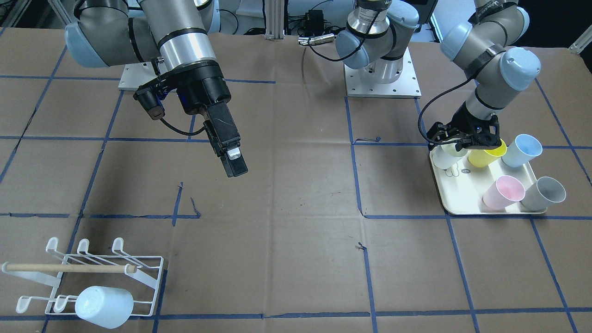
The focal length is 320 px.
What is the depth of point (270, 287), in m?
0.765
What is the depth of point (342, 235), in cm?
83.6
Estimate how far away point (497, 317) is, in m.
0.760
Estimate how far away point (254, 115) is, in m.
1.014
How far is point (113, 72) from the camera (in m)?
1.089
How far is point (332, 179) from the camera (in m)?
0.919
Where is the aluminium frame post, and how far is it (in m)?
(274, 9), 1.090 m
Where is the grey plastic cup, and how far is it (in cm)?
(545, 190), 88.1 cm
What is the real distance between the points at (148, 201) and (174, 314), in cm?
30.0
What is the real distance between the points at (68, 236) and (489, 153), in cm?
113.4
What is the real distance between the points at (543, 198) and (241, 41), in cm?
107.0
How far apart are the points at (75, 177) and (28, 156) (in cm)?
15.9
